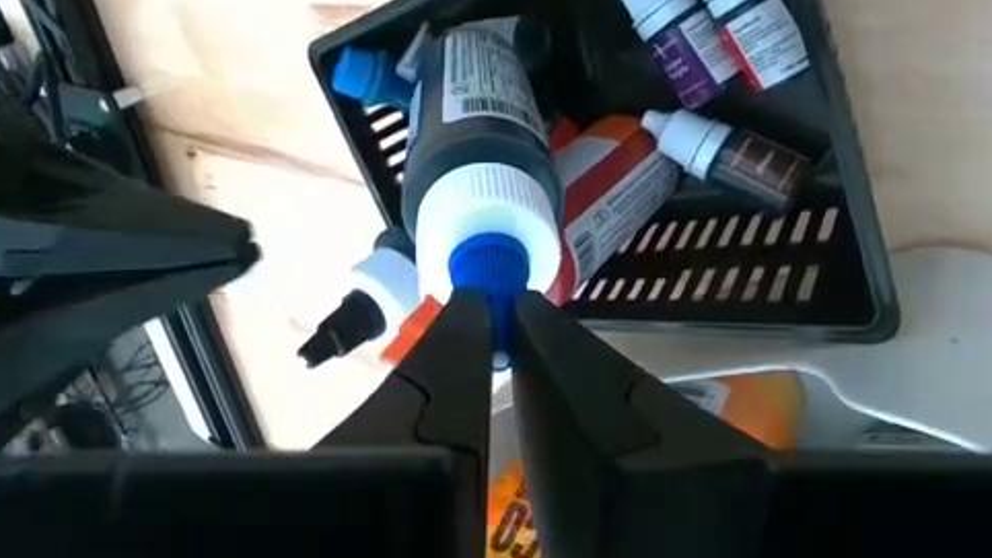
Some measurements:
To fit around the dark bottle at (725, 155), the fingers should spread 16 mm.
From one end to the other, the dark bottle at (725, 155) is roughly 48 mm.
